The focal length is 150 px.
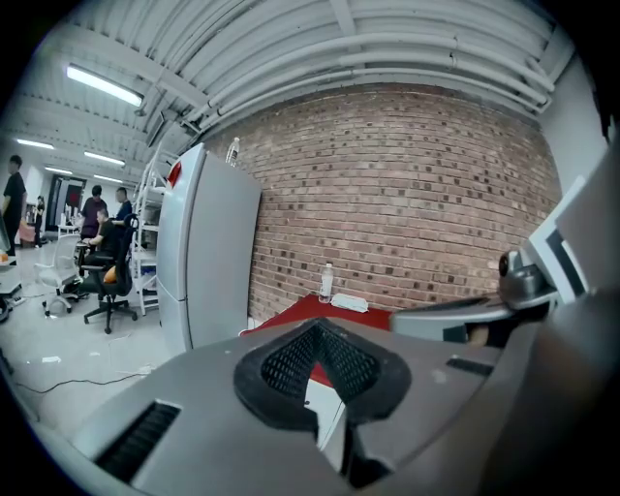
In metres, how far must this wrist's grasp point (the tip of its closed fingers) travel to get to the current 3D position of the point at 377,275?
0.807

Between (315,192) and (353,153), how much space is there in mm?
384

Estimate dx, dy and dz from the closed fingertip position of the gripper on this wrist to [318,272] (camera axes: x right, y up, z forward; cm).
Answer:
(4.0, -10.2, 85.0)

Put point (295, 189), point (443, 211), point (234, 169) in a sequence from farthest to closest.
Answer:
1. point (295, 189)
2. point (234, 169)
3. point (443, 211)

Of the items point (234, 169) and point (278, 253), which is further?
point (278, 253)

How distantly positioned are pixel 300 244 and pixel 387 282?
2.024ft

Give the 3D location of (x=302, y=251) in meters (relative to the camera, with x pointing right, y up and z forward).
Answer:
(-0.058, -0.013, 1.009)

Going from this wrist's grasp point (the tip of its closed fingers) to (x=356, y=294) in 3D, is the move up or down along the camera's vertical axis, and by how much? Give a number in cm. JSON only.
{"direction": "down", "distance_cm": 22.9}

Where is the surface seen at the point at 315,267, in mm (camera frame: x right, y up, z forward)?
(29, -124, 969)

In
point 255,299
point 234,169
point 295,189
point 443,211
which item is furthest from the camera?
point 255,299

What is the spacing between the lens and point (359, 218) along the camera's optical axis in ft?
2.823

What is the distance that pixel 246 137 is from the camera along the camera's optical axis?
1336mm

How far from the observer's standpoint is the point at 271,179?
3.752ft

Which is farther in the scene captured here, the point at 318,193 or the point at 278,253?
the point at 278,253

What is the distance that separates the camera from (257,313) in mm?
1160

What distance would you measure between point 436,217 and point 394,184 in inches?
12.47

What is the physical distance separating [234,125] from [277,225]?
171.8cm

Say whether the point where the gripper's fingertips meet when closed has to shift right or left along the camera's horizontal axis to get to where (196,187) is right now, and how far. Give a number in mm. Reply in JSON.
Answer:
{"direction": "left", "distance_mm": 631}

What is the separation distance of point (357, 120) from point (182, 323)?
5.923ft

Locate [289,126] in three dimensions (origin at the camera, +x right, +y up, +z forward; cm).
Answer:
(-20.3, 114.6, 110.5)

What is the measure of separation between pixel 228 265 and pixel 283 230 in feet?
1.556

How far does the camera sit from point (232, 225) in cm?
91.7

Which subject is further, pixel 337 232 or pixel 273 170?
pixel 273 170

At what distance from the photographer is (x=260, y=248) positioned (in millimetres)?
1163

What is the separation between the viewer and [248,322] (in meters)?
1.160

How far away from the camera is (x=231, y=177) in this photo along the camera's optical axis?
32.36 inches

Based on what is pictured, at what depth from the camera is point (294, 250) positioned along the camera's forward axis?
1036mm
